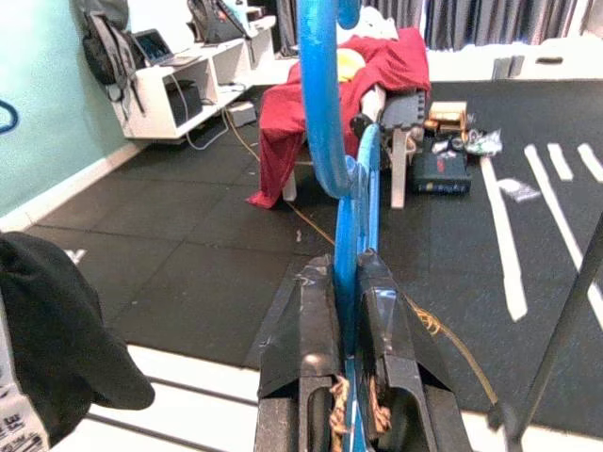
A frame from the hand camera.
Can you see whether the surface at (465,438) or the surface at (521,290) is farther from the camera?
(A) the surface at (465,438) (B) the surface at (521,290)
(B)

Depth reading at the surface at (477,203)?
(A) 142.9 centimetres (B) 43.4 centimetres (C) 78.7 centimetres
(A)

Can you tell how far the surface at (389,117) is from the camera?
(A) 197.9 centimetres (B) 323.1 centimetres (C) 121.2 centimetres
(C)

Is the surface at (491,282) more in the foreground than the surface at (588,281)?
(A) Yes (B) No
(B)

i need the depth for the surface at (323,353)
(A) 12.9 centimetres (B) 6.5 centimetres
(B)

How much distance lies between the surface at (491,282) and the surface at (477,203), point to point?
(A) 27.4 centimetres (B) 40.6 centimetres
(B)

